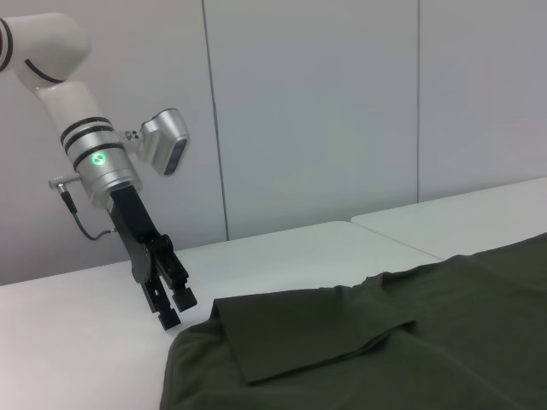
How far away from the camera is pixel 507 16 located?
1.019 metres

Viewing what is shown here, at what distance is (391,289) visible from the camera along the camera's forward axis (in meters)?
0.620

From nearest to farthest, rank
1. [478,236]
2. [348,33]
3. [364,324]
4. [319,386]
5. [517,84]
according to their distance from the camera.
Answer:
1. [319,386]
2. [364,324]
3. [478,236]
4. [348,33]
5. [517,84]

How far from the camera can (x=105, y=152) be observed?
55.2cm

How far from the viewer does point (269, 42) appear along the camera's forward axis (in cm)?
87.1

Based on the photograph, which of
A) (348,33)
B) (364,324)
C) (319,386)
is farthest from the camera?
(348,33)

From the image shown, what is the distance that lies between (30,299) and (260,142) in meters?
0.436

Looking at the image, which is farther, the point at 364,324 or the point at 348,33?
the point at 348,33

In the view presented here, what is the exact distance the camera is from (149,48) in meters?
0.808

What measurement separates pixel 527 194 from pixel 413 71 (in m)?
0.332

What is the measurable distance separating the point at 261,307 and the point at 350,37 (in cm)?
55.8

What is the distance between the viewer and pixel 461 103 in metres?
1.031

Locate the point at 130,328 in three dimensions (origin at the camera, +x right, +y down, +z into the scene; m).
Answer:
(-0.165, 0.137, 0.581)

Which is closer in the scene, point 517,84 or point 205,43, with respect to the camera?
point 205,43

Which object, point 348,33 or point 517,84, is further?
point 517,84

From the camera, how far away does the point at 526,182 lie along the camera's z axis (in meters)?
1.118

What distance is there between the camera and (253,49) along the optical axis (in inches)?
34.04

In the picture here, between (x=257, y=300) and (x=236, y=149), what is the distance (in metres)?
0.375

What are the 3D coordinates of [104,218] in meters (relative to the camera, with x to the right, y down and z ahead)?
(-0.282, 0.020, 0.842)

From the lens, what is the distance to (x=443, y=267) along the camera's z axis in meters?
0.680

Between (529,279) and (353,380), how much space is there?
1.003 feet

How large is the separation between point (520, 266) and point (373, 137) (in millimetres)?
399

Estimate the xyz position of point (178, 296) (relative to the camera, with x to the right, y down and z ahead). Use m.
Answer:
(-0.103, 0.093, 0.533)
